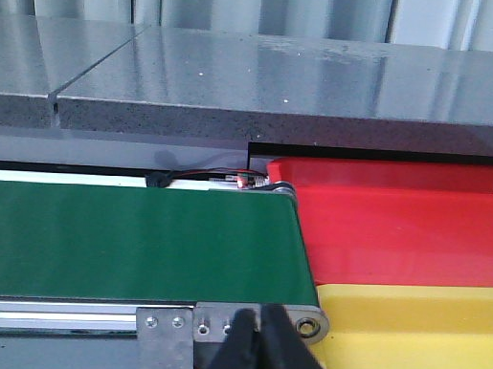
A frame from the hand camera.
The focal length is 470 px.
How long is a straight line from the fingertips to the green conveyor belt? -> 26.7 centimeters.
